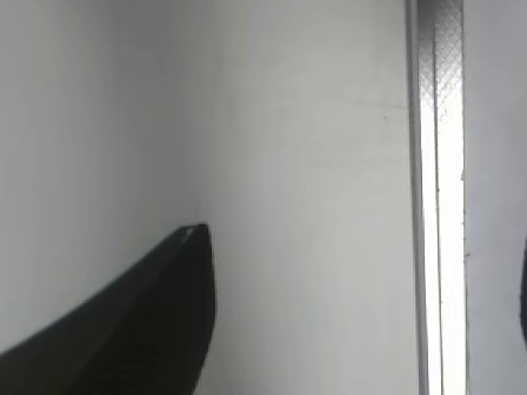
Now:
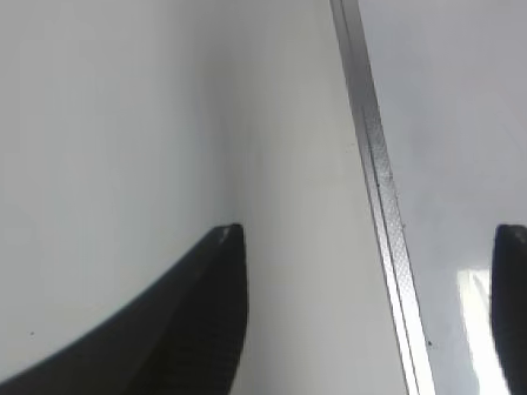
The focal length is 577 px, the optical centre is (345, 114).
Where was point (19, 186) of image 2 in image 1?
out of view
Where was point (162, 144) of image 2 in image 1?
[50, 79]
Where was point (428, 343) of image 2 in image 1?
out of view
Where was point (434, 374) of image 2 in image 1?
out of view
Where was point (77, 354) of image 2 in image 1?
on the gripper
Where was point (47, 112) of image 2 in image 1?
out of view
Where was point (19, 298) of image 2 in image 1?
out of view
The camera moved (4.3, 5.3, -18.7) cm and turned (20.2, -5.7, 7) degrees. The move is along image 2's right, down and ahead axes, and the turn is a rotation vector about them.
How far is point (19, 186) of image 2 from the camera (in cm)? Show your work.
Match in image 1: out of view, so can't triangulate
Depth ≈ 39.4 cm
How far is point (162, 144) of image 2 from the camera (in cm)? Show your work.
Match in image 1: (50, 79)
Lens distortion: small
With the camera's turn undone = (50, 79) rotated by (-20.2, 5.7, -7) degrees = (117, 318)
Parallax in y = 318 - 144 = 174 px
Pixels from centre = 318 - 114 = 204 px
Depth = (focal length · move down - pixels from centre · move ahead) / parallax = (577 · 5.3 - 204 · (-18.7)) / 174 = (3058.1 - (-3814.8)) / 174 = 6872.9 / 174 = 39.5 cm
